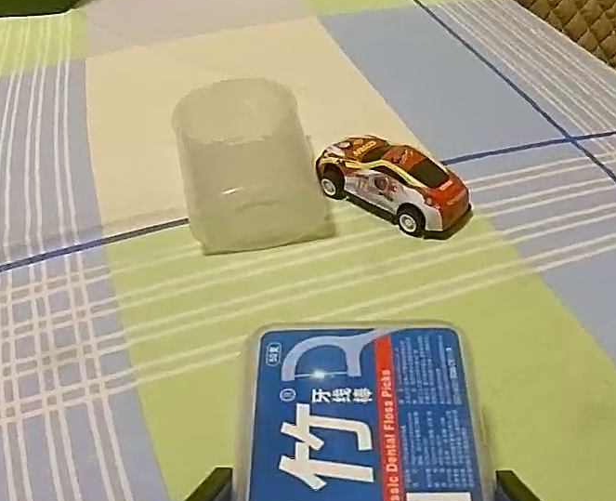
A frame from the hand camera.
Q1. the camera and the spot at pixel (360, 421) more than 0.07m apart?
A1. Yes

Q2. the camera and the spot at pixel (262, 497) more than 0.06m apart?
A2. Yes

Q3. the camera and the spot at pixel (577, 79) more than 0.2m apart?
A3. Yes

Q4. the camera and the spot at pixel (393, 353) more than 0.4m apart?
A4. No

